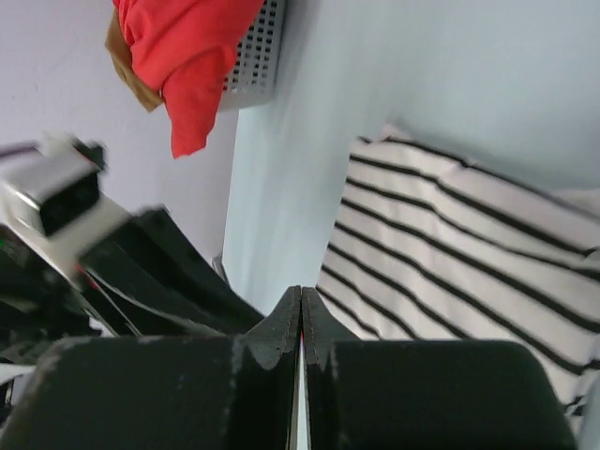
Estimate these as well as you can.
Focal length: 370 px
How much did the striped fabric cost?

Can't tell from a photo.

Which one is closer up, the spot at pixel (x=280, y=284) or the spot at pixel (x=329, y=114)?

The spot at pixel (x=329, y=114)

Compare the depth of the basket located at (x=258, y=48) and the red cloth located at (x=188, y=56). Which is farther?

The basket

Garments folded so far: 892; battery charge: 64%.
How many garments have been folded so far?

892 garments.

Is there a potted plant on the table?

No, there is no potted plant on the table.

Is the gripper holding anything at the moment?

No, the gripper's fingers look closed with nothing held between them.

